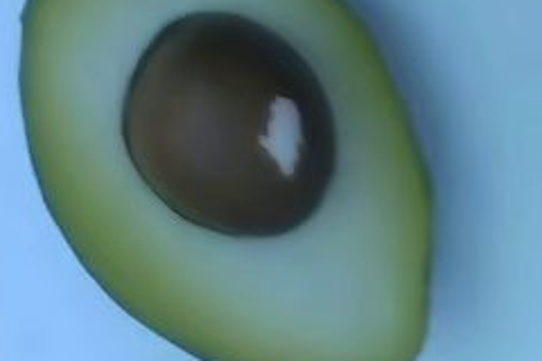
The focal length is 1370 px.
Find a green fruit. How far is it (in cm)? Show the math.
Location: (231, 168)
Opposite edges: (32, 155), (418, 155)
Size in the image = 418 − 32 = 386 px
Actual size ≈ 7.2 cm
Depth = focal length × actual size ÷ size in the image = 1370 × 7.2 ÷ 386 = 25.6 cm
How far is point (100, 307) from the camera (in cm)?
29.3
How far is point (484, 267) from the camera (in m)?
0.284
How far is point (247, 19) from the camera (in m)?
0.247
